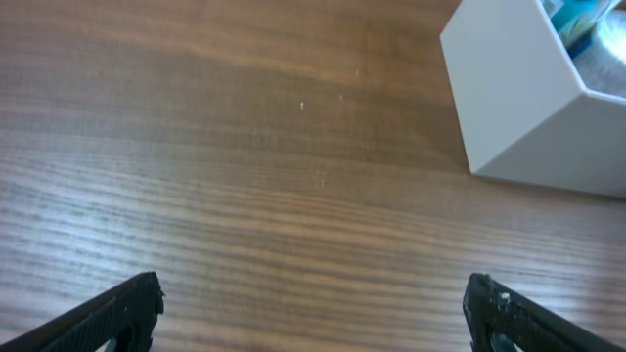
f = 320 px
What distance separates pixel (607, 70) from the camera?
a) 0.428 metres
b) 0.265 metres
b
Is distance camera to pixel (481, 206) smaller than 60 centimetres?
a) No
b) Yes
b
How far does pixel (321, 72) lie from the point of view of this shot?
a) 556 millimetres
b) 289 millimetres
b
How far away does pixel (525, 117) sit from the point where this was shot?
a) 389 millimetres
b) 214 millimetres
b
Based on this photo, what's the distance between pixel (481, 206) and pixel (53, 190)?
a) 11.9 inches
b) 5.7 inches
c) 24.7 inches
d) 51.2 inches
a
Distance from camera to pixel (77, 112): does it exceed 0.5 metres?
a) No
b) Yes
a
